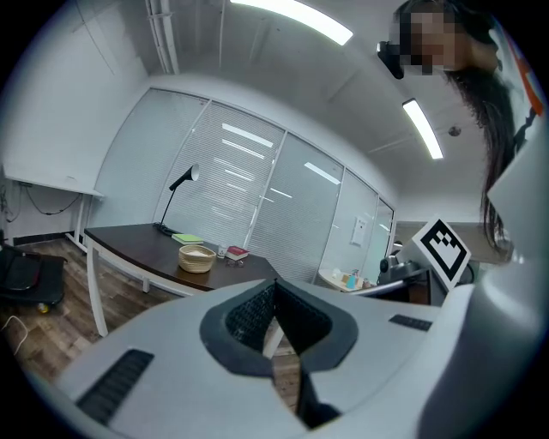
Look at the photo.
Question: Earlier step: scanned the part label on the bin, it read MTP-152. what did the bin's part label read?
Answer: MTP-152

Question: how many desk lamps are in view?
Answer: There is one desk lamp.

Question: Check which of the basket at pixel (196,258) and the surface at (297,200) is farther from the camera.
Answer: the surface at (297,200)

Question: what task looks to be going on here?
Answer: Unclear, maybe tabletop pick-and-place with a gripper

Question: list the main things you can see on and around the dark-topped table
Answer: black lamp, cream basket, green item, red item, glass partition

